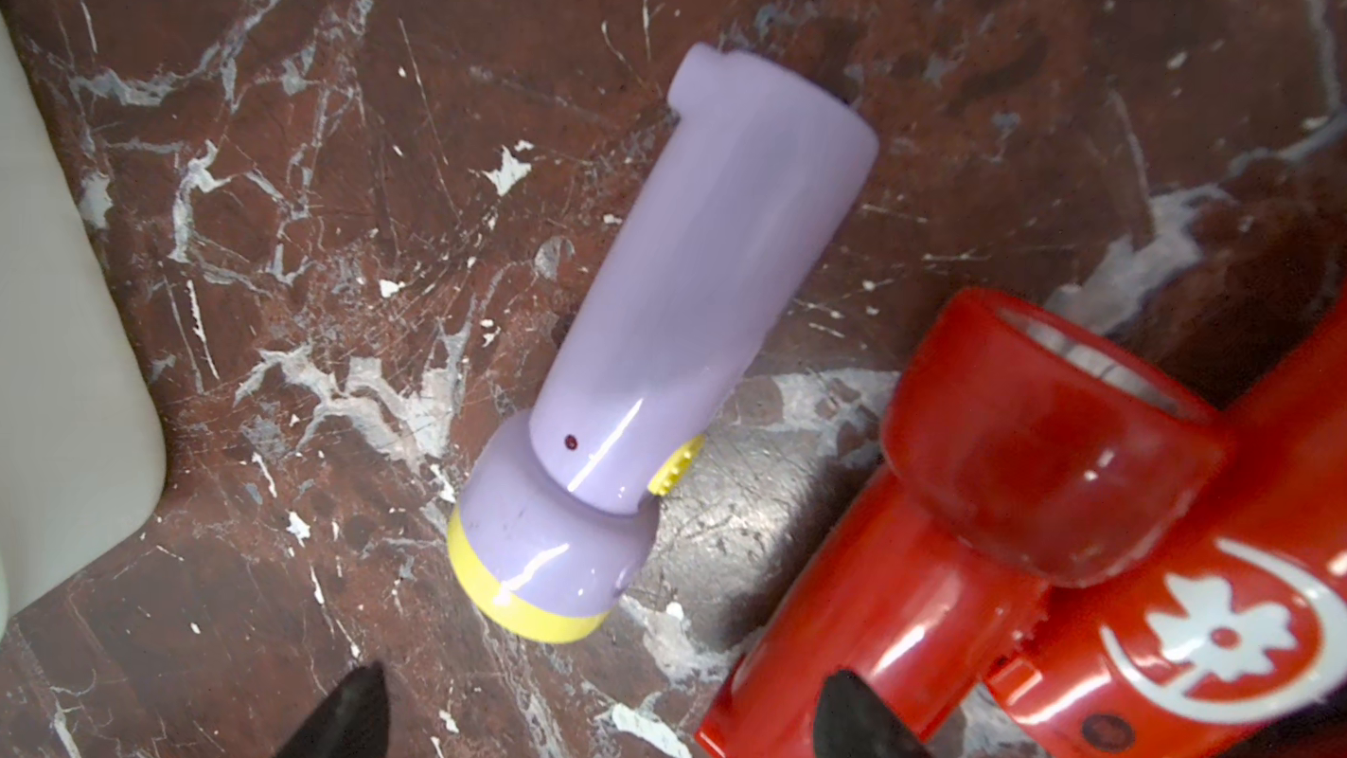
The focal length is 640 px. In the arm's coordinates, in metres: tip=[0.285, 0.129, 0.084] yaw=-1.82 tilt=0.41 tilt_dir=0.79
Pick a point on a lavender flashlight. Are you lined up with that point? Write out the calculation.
Lavender flashlight: pixel (764, 164)
Going straight down, the gripper lands at: (706, 461)
Offset right in the image ≈ 0.014 m
Offset up in the image ≈ 0.071 m
Image right, in the arm's axes = (cos(yaw), sin(yaw)) = (cos(-1.82), sin(-1.82)) = (-0.247, -0.969)
Image up, in the arm's axes = (-sin(yaw), cos(yaw)) = (0.969, -0.247)
Move = offset right * image right + offset up * image up = 0.014 * (-0.247, -0.969) + 0.071 * (0.969, -0.247) = (0.065, -0.031) m
New position = tip + move = (0.285, 0.129) + (0.065, -0.031) = (0.350, 0.098) m
Distance to move = sqrt(0.065^2 + (-0.031)^2) = 0.072 m
Lined up (within 0.02 m)? 0.072 >= 0.02, so no
